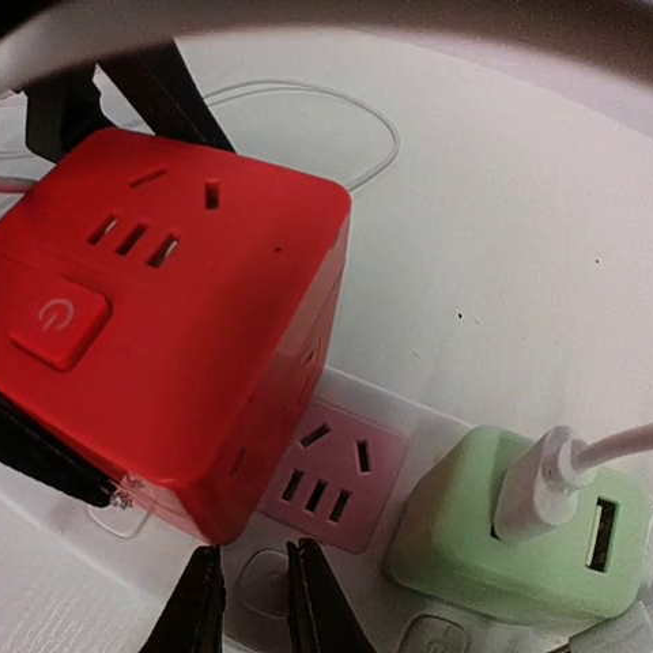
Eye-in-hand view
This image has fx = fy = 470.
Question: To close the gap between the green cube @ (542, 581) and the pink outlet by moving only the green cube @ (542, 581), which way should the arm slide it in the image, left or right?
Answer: left

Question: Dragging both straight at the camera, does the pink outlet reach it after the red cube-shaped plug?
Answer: yes

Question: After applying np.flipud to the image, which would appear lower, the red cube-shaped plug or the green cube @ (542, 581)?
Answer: the red cube-shaped plug

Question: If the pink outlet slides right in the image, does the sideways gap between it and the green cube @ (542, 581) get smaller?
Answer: yes

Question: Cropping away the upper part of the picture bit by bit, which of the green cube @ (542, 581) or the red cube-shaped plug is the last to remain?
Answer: the green cube

